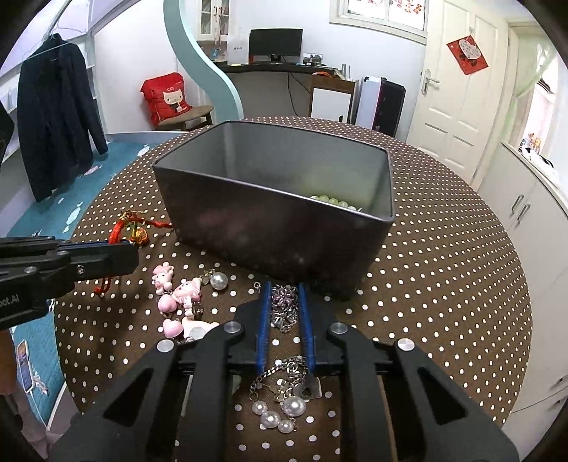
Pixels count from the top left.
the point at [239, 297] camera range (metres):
0.13
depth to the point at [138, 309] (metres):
0.12
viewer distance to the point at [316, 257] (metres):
0.11
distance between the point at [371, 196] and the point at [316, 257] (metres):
0.09
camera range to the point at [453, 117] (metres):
1.31
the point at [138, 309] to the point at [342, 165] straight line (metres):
0.19
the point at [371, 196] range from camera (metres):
0.17
